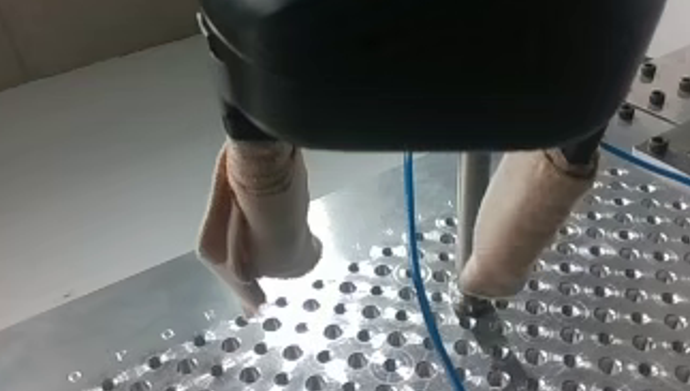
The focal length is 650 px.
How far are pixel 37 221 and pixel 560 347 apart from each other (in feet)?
5.212

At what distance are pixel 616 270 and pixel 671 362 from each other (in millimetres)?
55

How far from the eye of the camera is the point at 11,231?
1583 mm

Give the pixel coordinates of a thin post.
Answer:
[475, 195]

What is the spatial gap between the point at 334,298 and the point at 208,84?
1.958m

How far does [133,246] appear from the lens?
149.6 cm

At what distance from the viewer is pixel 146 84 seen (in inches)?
86.71

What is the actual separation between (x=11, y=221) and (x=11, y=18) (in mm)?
851

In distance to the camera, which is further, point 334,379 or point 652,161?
point 652,161

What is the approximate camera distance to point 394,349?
272 mm

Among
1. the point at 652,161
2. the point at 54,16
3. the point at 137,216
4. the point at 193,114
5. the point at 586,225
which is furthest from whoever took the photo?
the point at 54,16

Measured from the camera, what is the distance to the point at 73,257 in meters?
1.481

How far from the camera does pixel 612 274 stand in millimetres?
297

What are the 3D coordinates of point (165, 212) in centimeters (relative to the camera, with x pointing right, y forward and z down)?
(-43.8, 159.6, 4.2)

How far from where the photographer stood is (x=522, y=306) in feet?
0.936

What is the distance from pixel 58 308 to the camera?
31.0 cm

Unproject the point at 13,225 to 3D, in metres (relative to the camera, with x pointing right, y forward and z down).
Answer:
(-0.805, 1.604, 0.073)

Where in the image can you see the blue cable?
(424,302)

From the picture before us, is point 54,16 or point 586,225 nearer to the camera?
point 586,225
